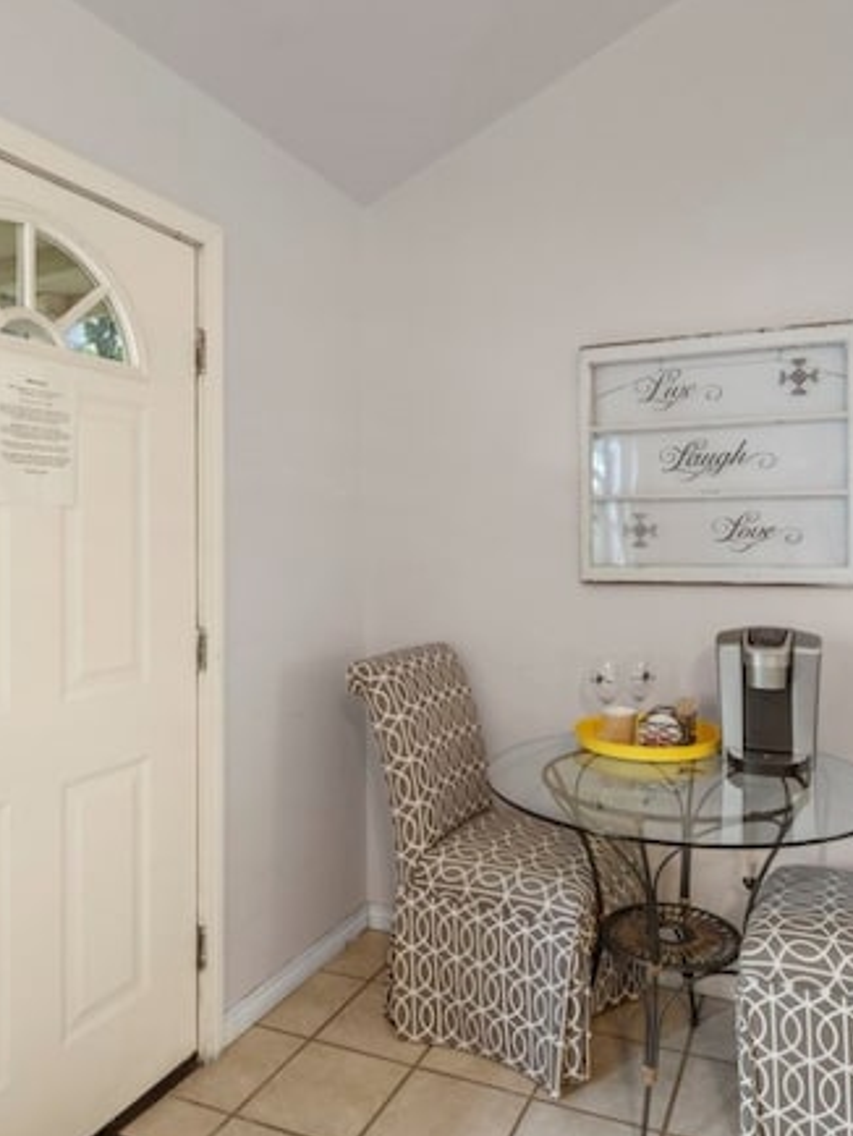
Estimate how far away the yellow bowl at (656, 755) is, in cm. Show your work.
Opposite edges: (574, 736), (720, 743)
True size ~ 35.9 cm
Size in pixels = sqrt((720 - 574)**2 + (743 - 736)**2) = 146 px
Focal length ~ 900 px
Distance = focal length * true size / size in pixels = 900 * 35.9 / 146 = 221.3 cm
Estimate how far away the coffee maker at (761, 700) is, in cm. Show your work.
Opposite edges: (768, 626), (768, 772)
True size ~ 35.3 cm
Size in pixels = 772 - 626 = 146 px
Distance = focal length * true size / size in pixels = 900 * 35.3 / 146 = 217.6 cm
